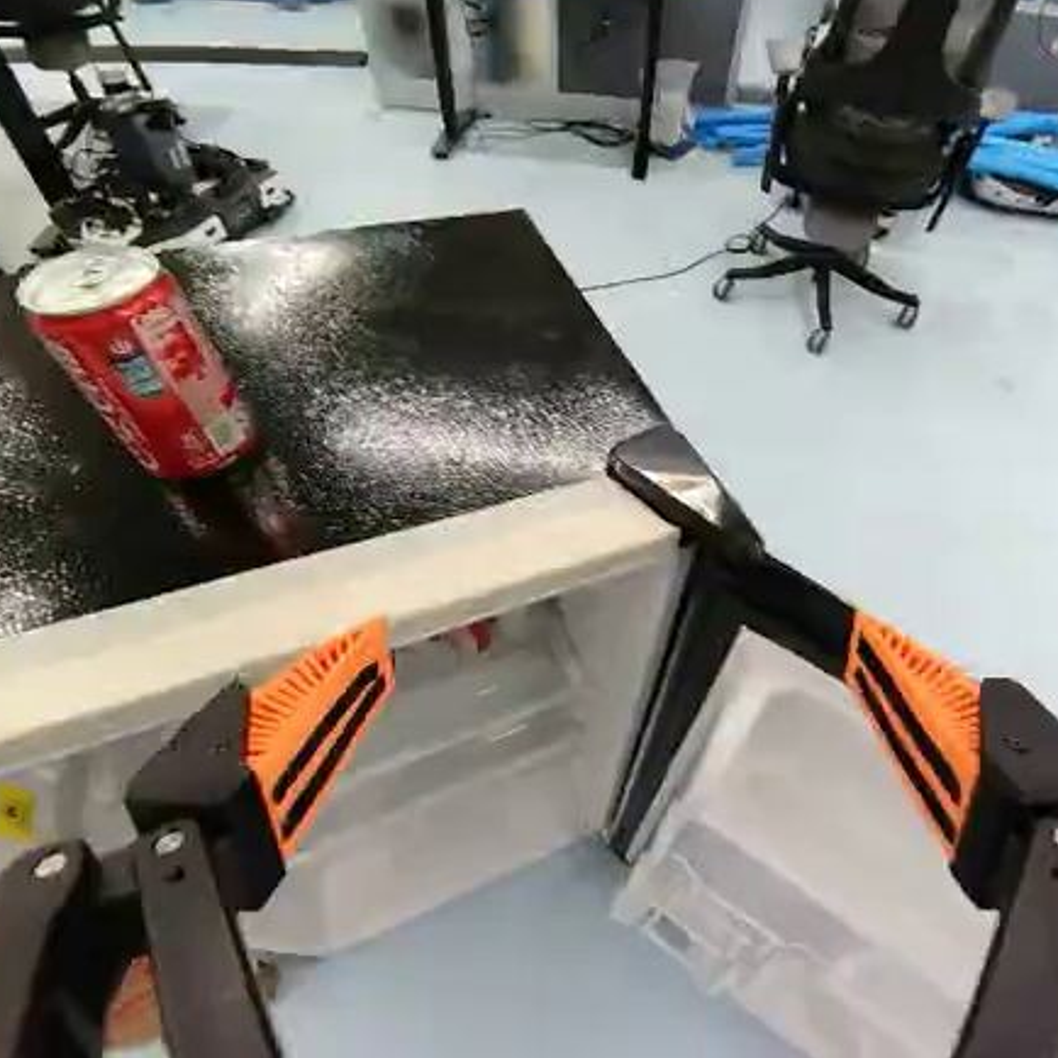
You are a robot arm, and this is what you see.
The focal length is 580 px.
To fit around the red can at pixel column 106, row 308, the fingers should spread 6 cm.
